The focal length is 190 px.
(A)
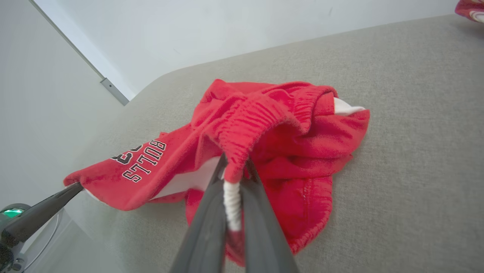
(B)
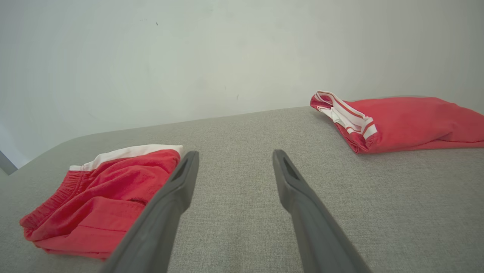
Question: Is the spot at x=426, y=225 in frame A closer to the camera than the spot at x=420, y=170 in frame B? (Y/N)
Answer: Y

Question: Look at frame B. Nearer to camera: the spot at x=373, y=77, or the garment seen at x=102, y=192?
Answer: The garment seen at x=102, y=192

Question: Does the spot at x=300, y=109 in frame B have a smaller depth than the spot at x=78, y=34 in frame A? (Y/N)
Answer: Y

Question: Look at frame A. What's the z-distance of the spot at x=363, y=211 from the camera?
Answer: Around 14.0 cm

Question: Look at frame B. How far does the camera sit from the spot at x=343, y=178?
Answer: Around 22.2 cm

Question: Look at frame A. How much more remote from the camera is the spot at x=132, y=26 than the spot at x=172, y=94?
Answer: Around 32.6 cm

